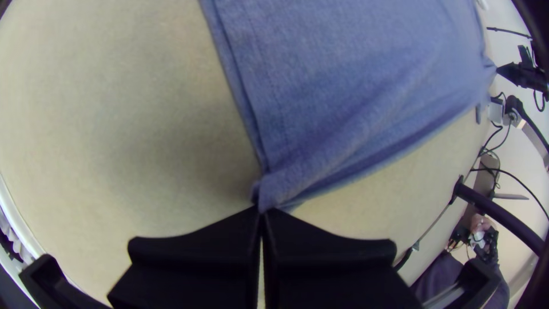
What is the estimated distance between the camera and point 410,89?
12.3 cm

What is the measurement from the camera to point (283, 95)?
110 mm

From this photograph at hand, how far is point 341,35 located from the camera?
0.344 feet

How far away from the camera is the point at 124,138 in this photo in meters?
0.094

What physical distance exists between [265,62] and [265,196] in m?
0.078

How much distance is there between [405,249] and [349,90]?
281 millimetres

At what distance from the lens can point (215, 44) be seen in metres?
0.092

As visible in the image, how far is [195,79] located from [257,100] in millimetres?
36

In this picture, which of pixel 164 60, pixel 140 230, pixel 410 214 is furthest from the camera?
pixel 410 214

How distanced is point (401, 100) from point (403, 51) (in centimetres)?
4.6

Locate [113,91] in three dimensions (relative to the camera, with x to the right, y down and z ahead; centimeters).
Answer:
(-8.3, -3.8, 8.4)

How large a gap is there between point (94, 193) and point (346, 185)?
18.6 cm

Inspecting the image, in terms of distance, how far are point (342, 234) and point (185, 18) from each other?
0.205m

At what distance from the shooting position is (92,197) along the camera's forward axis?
0.098 m

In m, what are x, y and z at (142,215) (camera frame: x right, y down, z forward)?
(-0.079, 0.038, 0.111)

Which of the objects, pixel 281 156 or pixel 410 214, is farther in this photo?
pixel 410 214

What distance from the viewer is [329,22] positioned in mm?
101

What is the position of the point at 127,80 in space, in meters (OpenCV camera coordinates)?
(-0.074, -0.043, 0.085)

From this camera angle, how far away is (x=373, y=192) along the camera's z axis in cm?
15.6

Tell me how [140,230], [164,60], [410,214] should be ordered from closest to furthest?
[164,60] → [140,230] → [410,214]

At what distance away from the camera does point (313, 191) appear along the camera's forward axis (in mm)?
130

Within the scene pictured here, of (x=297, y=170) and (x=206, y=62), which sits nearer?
(x=206, y=62)
